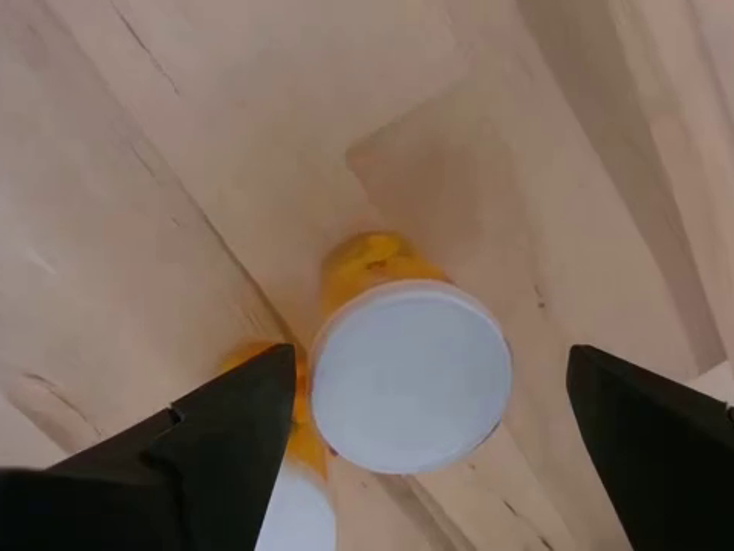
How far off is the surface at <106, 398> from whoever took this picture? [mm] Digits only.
175
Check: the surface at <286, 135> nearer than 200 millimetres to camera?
yes
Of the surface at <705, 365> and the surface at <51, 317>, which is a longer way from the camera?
surface at <705, 365>
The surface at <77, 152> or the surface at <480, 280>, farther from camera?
surface at <480, 280>
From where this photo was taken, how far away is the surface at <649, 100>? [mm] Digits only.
158
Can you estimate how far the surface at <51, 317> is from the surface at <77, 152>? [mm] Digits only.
55
